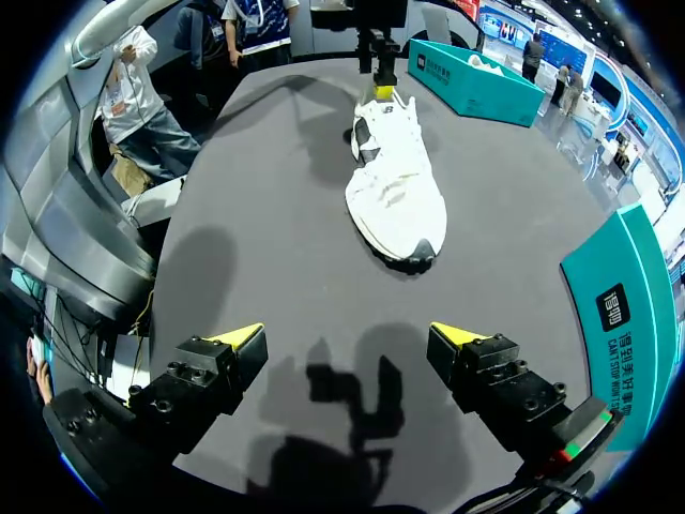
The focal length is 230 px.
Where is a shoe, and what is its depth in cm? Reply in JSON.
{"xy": [396, 202], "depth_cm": 22.8}
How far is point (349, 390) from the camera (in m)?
0.19
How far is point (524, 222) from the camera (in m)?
0.28
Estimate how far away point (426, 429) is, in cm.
15.9
